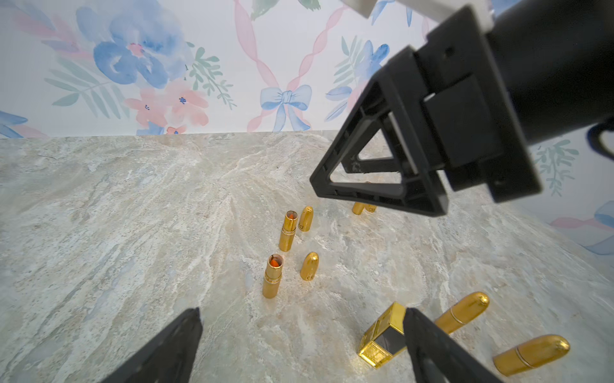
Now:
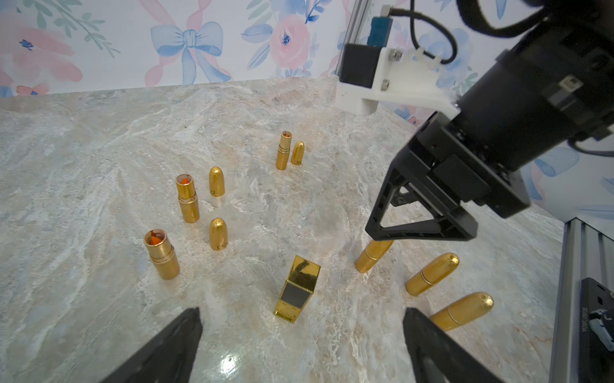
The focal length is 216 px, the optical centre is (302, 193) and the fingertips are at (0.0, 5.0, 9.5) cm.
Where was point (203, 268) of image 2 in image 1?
[295, 295]
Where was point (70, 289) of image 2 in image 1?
[200, 289]
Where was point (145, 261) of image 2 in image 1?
[251, 278]
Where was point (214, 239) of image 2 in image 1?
[305, 270]
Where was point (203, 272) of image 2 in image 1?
[295, 298]
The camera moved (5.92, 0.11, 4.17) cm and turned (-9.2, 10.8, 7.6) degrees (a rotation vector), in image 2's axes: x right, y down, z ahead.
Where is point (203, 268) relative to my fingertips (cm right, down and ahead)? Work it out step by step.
Match in image 1: (295, 295)
Lens distortion: small
Without the rotation = (295, 295) rotated by (9.2, -10.8, -7.6) degrees = (266, 259)
Parallax in x = 266 - 203 = 63 px
Pixels from centre = 266 - 302 = -36 px
Depth = (focal length * move right - pixels from centre * move ahead) / parallax = (216 * 5.92 - (-36) * 4.17) / 63 = (1278.72 - (-150.12)) / 63 = 1428.84 / 63 = 22.7 cm
Right of the camera ≈ -10.4 cm
Down from the camera ≈ 7.4 cm
Offset = (right, down, depth) - fingertips = (-10.4, 7.4, 22.7) - (0.0, 5.0, 9.5) = (-10.4, 2.4, 13.2) cm
Between the fingers? no
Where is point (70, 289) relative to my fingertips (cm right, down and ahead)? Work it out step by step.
Match in image 1: (200, 289)
Lens distortion: small
Without the rotation = (200, 289) rotated by (9.2, -10.8, -7.6) degrees = (166, 273)
Parallax in x = 166 - 70 = 96 px
Pixels from centre = 166 - 302 = -136 px
Depth = (focal length * move right - pixels from centre * move ahead) / parallax = (216 * 5.92 - (-136) * 4.17) / 96 = (1278.72 - (-567.12)) / 96 = 1845.84 / 96 = 19.2 cm
Right of the camera ≈ -20.8 cm
Down from the camera ≈ 8.0 cm
Offset = (right, down, depth) - fingertips = (-20.8, 8.0, 19.2) - (0.0, 5.0, 9.5) = (-20.8, 3.0, 9.7) cm
Between the fingers? no
